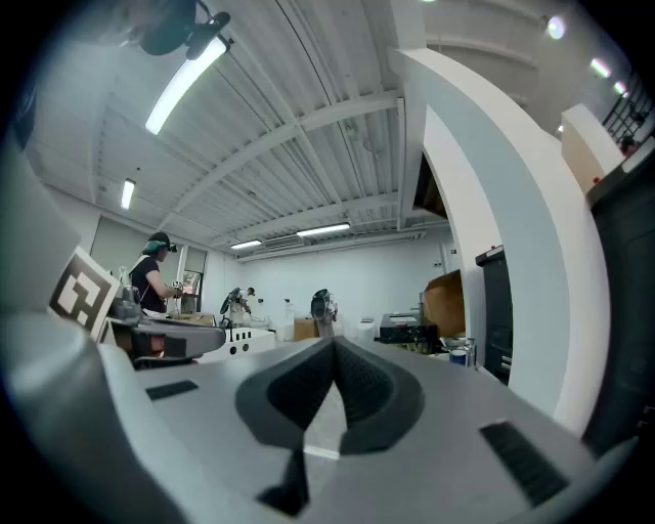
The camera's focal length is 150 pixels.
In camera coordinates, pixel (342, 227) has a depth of 317 cm.
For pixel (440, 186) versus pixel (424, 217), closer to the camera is pixel (440, 186).
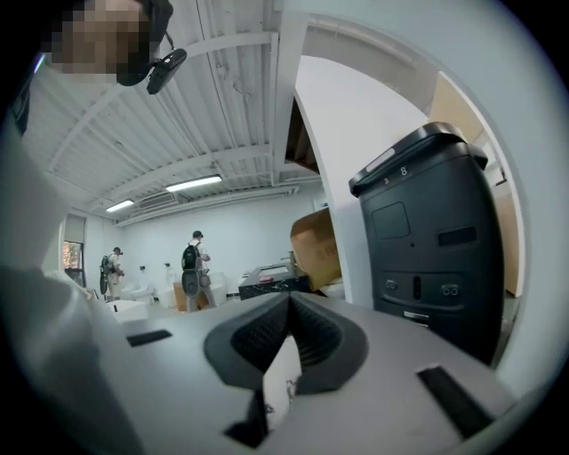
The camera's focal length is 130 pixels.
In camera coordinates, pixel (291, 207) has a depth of 385 cm.
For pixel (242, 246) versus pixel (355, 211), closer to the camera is pixel (355, 211).
